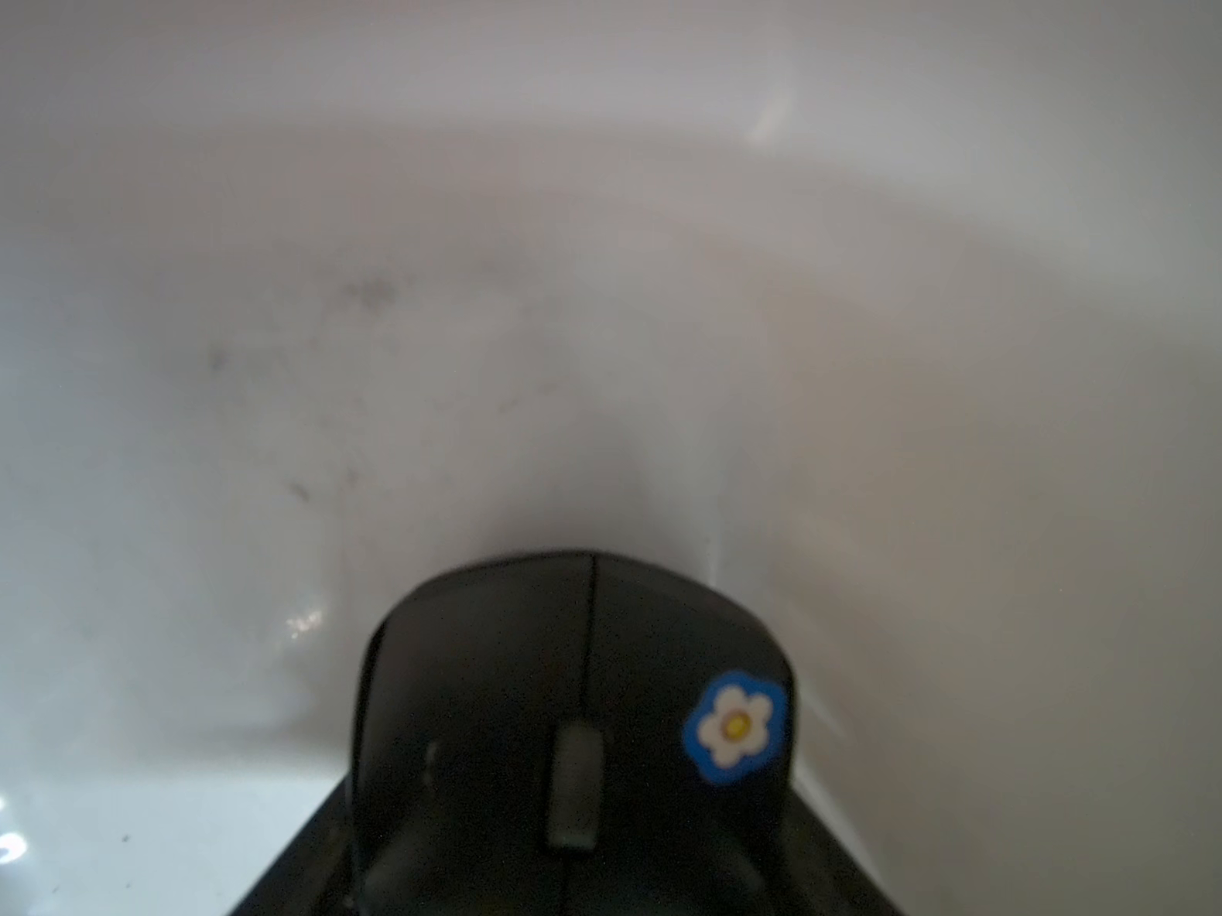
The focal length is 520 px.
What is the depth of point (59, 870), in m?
0.10
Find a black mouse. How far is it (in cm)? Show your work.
Pixel: (494, 787)
Edge pixels: (353, 740), (793, 740)
Apparent size = 793 - 353 = 440 px
Actual size ≈ 5.9 cm
Distance from the camera = focal length · actual size / apparent size = 520 · 5.9 / 440 = 7.0 cm
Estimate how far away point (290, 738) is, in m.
0.09
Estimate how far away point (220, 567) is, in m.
0.08
